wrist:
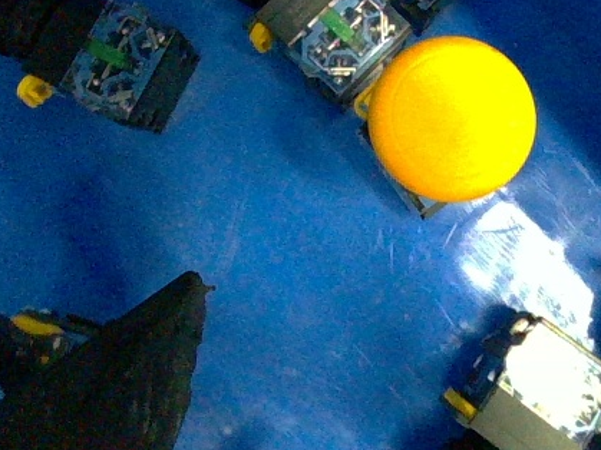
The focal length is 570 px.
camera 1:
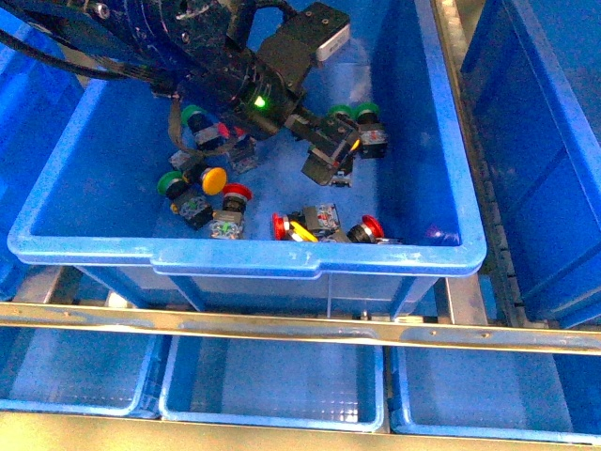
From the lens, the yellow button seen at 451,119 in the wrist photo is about 124 mm away.
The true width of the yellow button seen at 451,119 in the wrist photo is 37 mm.
